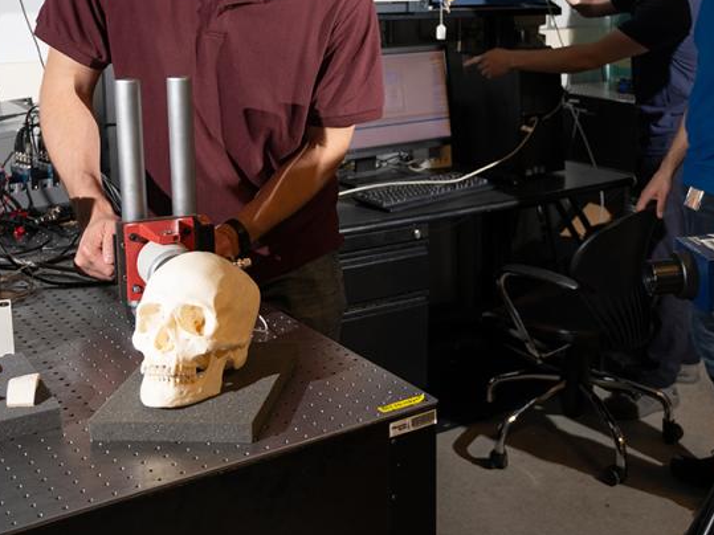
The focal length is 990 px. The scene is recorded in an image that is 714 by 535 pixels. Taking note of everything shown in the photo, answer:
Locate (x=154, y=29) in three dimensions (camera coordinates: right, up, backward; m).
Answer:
(-0.32, 0.38, -1.62)

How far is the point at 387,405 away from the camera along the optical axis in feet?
3.66

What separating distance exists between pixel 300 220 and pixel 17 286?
466 mm

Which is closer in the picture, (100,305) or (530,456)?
(100,305)

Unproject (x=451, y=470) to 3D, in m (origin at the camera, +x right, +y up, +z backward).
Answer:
(0.26, -0.55, -2.77)

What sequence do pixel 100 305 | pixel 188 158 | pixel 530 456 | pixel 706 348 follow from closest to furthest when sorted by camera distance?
pixel 188 158 → pixel 100 305 → pixel 706 348 → pixel 530 456

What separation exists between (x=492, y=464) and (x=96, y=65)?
5.24 ft

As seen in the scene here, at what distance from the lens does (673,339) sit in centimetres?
306

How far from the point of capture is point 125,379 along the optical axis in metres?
1.24

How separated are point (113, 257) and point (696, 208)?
1450 mm

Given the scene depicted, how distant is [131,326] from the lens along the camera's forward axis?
1.41 meters

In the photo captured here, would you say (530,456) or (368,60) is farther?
(530,456)

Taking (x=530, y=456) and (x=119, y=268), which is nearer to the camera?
(x=119, y=268)

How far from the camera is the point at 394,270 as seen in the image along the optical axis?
8.70 feet

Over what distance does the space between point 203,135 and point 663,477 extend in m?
1.68

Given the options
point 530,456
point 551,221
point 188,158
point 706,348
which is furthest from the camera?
point 551,221

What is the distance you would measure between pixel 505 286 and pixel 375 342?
0.38m

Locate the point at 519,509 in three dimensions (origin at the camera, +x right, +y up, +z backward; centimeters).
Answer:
(42, -61, -257)

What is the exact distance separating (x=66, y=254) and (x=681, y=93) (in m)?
1.91

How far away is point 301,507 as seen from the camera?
41.4 inches

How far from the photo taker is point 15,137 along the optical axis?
8.06 ft

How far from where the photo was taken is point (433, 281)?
365cm

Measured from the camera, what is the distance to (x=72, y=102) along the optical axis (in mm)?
1697
